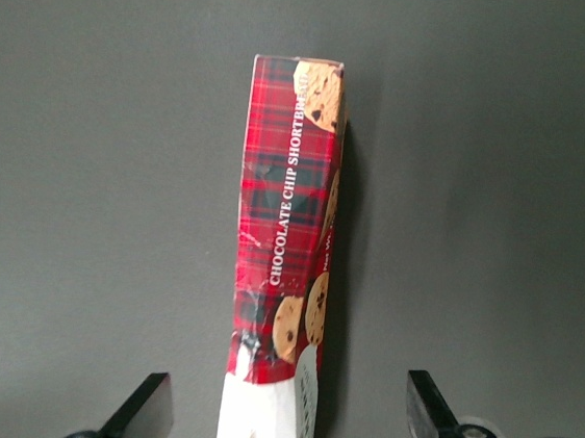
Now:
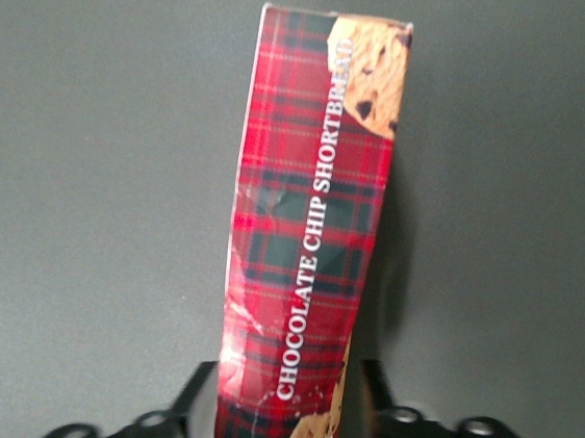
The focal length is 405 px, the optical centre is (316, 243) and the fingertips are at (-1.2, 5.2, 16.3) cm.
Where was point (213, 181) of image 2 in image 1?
[226, 168]
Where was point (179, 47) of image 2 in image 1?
[198, 72]
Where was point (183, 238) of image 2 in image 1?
[206, 210]
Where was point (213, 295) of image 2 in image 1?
[228, 250]
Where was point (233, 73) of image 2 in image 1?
[237, 89]
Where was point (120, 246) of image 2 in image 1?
[160, 217]
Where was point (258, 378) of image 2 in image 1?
[259, 273]
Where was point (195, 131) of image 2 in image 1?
[211, 132]
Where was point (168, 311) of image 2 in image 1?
[196, 263]
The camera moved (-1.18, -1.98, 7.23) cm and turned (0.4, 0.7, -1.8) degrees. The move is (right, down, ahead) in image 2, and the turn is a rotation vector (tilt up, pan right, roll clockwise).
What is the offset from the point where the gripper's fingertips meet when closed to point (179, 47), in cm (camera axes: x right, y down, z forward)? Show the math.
Same point in image 1: (198, 72)
Lens distortion: small
With the camera's turn undone = (198, 72) rotated by (-0.4, -0.7, 1.8) degrees = (198, 71)
Disparity in y = 71 - 47 = 24 px
Pixels from centre = 71 - 243 = -172 px
Depth = (focal length * move down - pixels from centre * move ahead) / disparity = (405 * (-1.98) - (-172) * 7.23) / 24 = (-801.9 - (-1243.56)) / 24 = 441.66 / 24 = 18.4 cm
Right of the camera = (x - centre x) * depth / focal length = (179 - 316) * 18.4 / 405 = -6.2 cm
Down from the camera = (y - centre y) * depth / focal length = (47 - 243) * 18.4 / 405 = -8.9 cm
Offset = (right, down, depth) - fingertips = (-6.2, -8.9, 18.4) - (-1.2, 5.2, 16.3) = (-5.0, -14.1, 2.1) cm
Would the fingertips close on that exact spot? no
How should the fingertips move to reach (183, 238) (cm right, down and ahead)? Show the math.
Same point in image 1: (206, 210)
Lens distortion: small
With the camera's turn undone = (206, 210) rotated by (-0.4, -0.7, 1.8) degrees = (202, 209)
Disparity in y = 209 - 238 = -29 px
Pixels from centre = 209 - 243 = -34 px
Depth = (focal length * move down - pixels from centre * move ahead) / disparity = (405 * (-1.98) - (-34) * 7.23) / (-29) = (-801.9 - (-245.82)) / (-29) = -556.08 / (-29) = 19.2 cm
Right of the camera = (x - centre x) * depth / focal length = (183 - 316) * 19.2 / 405 = -6.3 cm
Down from the camera = (y - centre y) * depth / focal length = (238 - 243) * 19.2 / 405 = -0.2 cm
Offset = (right, down, depth) - fingertips = (-6.3, -0.2, 19.2) - (-1.2, 5.2, 16.3) = (-5.1, -5.4, 2.9) cm
Would the fingertips close on that exact spot? no
